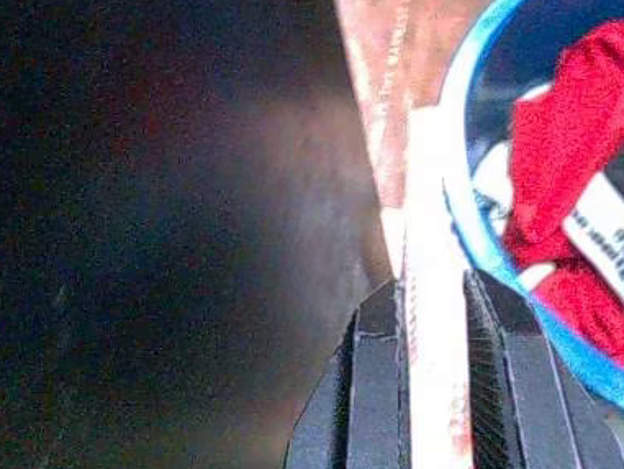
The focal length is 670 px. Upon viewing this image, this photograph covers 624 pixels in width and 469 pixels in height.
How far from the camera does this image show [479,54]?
1.118 ft

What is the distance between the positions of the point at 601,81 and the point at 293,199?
0.20 meters

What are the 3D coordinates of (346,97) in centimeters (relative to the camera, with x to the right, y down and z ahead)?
(2.5, -9.7, 47.1)

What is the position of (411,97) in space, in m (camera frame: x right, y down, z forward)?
(0.146, -0.198, 0.956)

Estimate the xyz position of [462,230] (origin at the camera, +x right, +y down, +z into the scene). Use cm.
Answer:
(6.7, -0.1, 29.4)

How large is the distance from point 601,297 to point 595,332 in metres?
0.02

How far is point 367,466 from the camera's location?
7.2cm

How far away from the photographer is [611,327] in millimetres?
336

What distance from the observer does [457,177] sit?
305 millimetres

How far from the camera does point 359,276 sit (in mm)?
529

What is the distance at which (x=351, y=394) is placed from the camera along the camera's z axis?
8.2 centimetres

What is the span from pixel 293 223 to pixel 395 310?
223 millimetres

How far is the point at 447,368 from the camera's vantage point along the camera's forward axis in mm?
561

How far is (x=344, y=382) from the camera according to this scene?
0.280ft

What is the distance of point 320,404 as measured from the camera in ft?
0.27

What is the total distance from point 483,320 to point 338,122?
35.0cm
